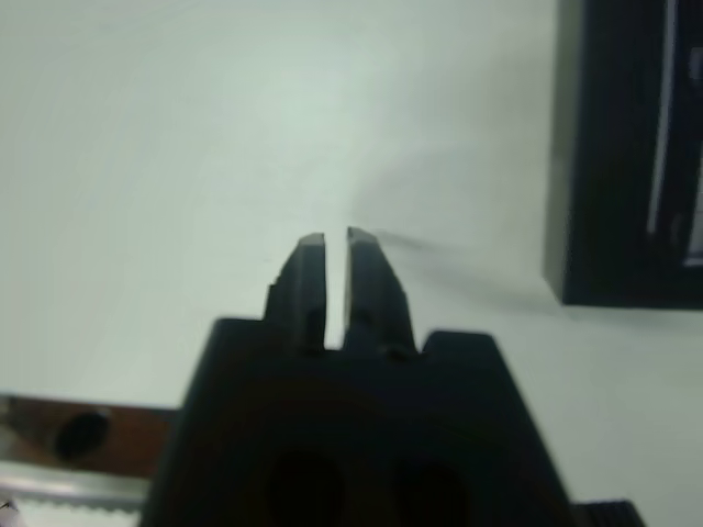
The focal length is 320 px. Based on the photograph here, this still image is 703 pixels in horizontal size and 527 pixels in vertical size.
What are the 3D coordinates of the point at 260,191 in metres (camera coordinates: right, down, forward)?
(-0.030, -0.031, 0.136)

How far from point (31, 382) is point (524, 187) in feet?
1.251

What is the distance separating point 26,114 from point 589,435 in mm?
314

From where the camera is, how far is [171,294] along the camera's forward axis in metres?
0.173

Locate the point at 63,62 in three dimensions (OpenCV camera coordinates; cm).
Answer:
(-13.9, -10.5, 16.3)

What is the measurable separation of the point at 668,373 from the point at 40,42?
1.014ft

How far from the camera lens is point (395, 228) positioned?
0.118m

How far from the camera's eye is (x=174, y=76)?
139 mm

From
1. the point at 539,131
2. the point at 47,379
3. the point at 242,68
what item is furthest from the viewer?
the point at 47,379

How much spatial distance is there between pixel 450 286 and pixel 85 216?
0.200 m

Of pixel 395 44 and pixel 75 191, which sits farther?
pixel 75 191

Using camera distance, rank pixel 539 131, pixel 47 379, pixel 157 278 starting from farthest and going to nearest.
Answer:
pixel 47 379, pixel 157 278, pixel 539 131

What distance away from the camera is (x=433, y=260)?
115 mm

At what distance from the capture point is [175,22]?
0.132m

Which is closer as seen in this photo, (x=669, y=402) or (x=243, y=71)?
(x=669, y=402)

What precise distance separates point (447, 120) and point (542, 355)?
8.4 centimetres

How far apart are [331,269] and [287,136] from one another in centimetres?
5.5

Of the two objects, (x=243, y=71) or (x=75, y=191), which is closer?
(x=243, y=71)

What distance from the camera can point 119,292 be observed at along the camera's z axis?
0.623 feet

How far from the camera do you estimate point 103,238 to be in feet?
0.600

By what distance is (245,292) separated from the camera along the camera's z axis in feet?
0.500

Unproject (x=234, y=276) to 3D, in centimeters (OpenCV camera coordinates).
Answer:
(-4.6, 0.5, 15.2)

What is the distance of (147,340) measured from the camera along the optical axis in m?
0.191
